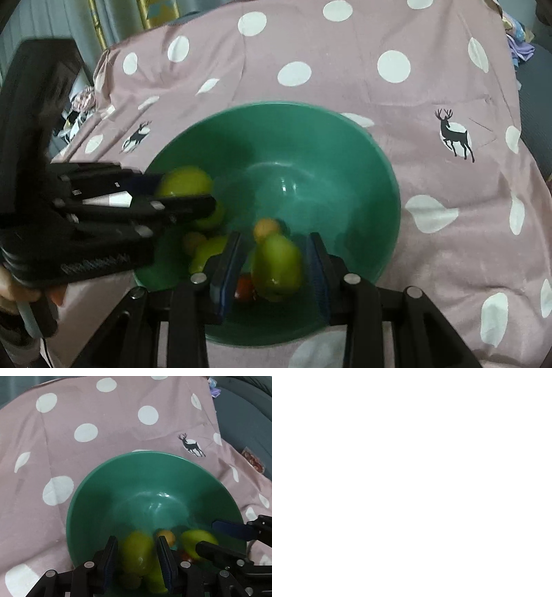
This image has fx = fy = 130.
How far does the spotted cloth seen at (95, 411) lie from the point of view of this shot? In metres, please.

0.350 m

For this image, is the camera closer to the spot at (56, 541) or not, when compared with the spot at (230, 476)?

yes

For my depth test, please say which of the spot at (55, 493) and the spot at (52, 457) is the farther object.

the spot at (52, 457)

Please verify whether the lens is less than 0.72 m from the spot at (67, 441).

yes

please estimate depth for the spot at (121, 463)
In metres, please.

0.177 m

Camera-to-spot at (229, 503) range? In metres, please.

0.153 m

Give an estimate of the distance between the spot at (121, 463) and the spotted cloth seen at (95, 411). In metres, please.

0.284 m

